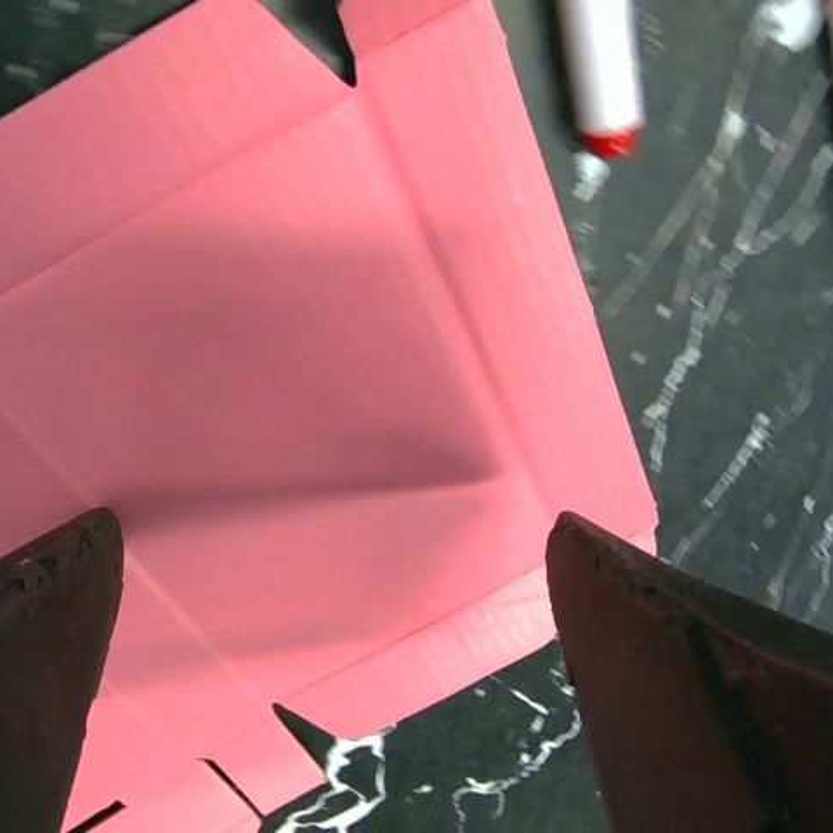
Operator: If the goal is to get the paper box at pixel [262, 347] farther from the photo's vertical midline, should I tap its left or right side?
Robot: right
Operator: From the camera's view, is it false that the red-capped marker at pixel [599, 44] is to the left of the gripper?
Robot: yes
